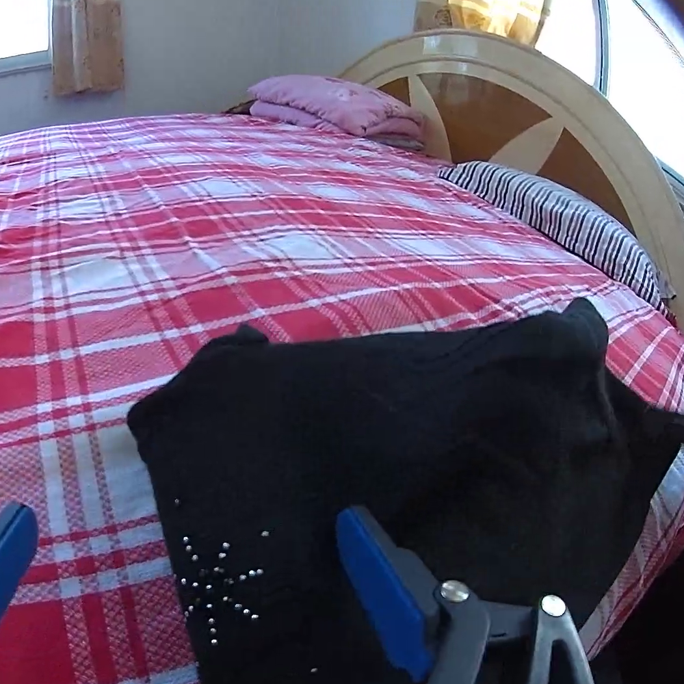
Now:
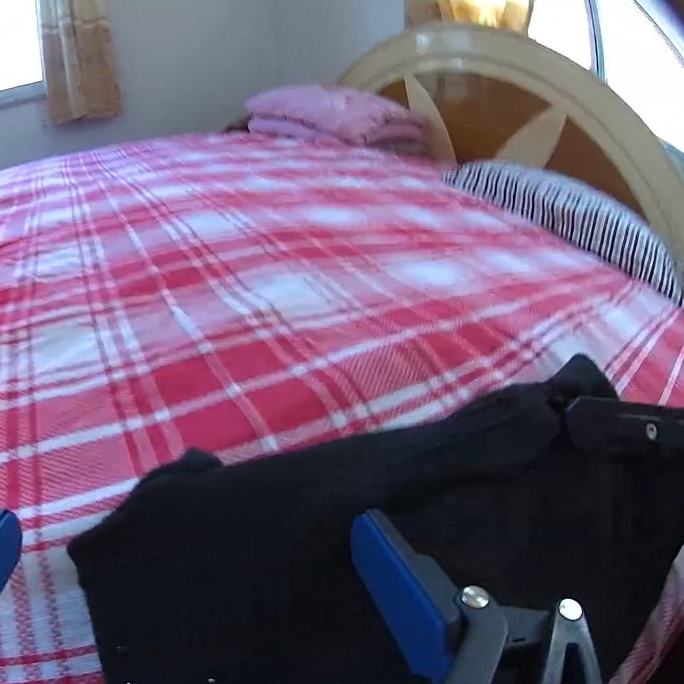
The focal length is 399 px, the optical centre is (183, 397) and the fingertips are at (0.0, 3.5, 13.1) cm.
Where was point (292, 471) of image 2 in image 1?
[331, 354]
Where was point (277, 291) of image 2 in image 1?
[289, 244]
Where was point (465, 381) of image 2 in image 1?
[455, 326]
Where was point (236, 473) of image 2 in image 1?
[282, 351]
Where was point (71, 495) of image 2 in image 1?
[116, 387]
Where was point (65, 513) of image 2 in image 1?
[114, 400]
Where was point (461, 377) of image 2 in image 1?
[451, 324]
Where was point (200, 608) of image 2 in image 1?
[252, 470]
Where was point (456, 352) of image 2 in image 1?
[447, 305]
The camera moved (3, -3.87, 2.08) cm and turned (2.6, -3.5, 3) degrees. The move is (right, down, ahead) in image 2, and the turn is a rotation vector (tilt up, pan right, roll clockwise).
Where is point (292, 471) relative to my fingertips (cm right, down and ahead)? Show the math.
Same point in image 1: (331, 354)
Lens distortion: small
Corrected for the turn = (331, 354) rotated by (-2.6, 3.5, -3) degrees = (357, 363)
Parallax in y = 363 − 471 = -108 px
Pixels from centre = 363 − 397 = -34 px
Depth = (focal length × move down − pixels from centre × move ahead) / parallax = (399 × (-3.87) − (-34) × 2.08) / (-108) = (-1544.13 − (-70.72)) / (-108) = -1473.41 / (-108) = 13.6 cm
Right of the camera ≈ 3.9 cm
Down from the camera ≈ 2.6 cm
Offset = (right, down, depth) − fingertips = (3.9, 2.6, 13.6) − (0.0, 3.5, 13.1) = (3.9, -0.9, 0.5) cm
Is that point where the fingertips would close? maybe
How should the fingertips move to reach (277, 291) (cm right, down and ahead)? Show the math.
Same point in image 1: (289, 244)
Lens distortion: too large to triangulate
Estimated depth ≈ 28.7 cm
Right of the camera ≈ 7.1 cm
Down from the camera ≈ -8.0 cm
Offset = (right, down, depth) − fingertips = (7.1, -8.0, 28.7) − (0.0, 3.5, 13.1) = (7.1, -11.5, 15.6) cm
Is that point where the fingertips would close? no
